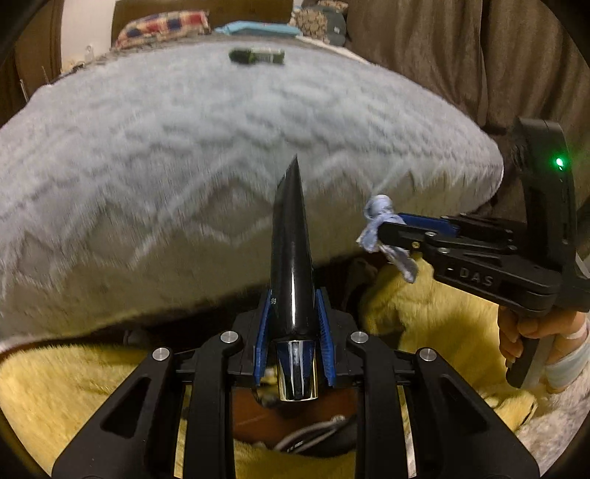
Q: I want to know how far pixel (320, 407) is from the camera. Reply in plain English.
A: The distance from the camera to pixel (320, 407) is 42.5 centimeters.
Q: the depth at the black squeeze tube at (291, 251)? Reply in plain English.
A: The black squeeze tube at (291, 251) is at a depth of 11.6 centimeters.
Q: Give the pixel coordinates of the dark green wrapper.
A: (257, 56)
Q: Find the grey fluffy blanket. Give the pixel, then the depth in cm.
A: (184, 147), 13.8 centimeters
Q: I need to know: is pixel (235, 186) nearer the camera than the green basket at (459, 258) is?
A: I can't tell, because I don't see any green basket.
